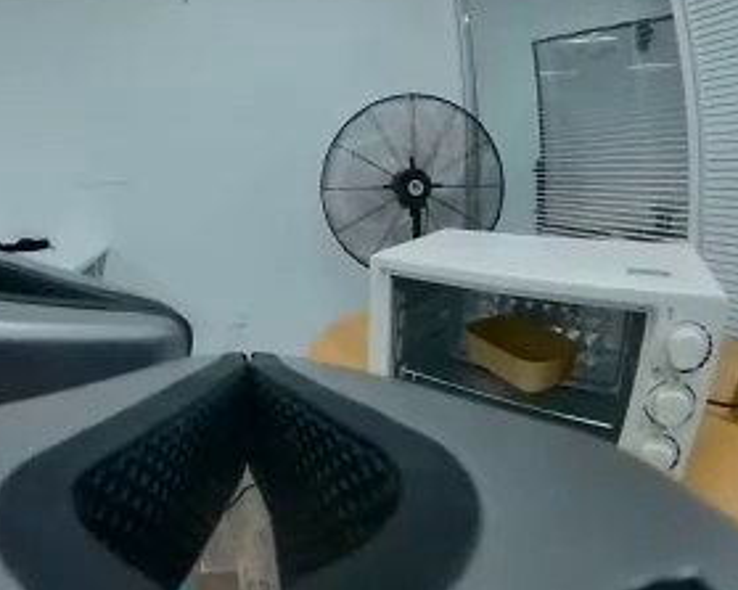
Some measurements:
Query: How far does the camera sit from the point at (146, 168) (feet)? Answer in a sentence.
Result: The range from the camera to the point at (146, 168) is 5.3 feet.
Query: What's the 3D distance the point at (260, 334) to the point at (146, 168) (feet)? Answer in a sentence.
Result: Taking depth into account, the point at (260, 334) and the point at (146, 168) are 3.3 feet apart.
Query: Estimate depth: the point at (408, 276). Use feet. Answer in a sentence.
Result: The picture puts the point at (408, 276) at a depth of 1.8 feet.
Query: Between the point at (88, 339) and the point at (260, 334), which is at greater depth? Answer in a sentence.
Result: In terms of distance to the camera, between the point at (88, 339) and the point at (260, 334) the larger belongs to the point at (260, 334).
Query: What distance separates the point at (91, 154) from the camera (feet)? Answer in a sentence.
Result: From the viewpoint of this photo, the point at (91, 154) is 4.9 feet away.
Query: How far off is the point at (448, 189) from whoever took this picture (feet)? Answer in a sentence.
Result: The depth of the point at (448, 189) is 5.6 feet.
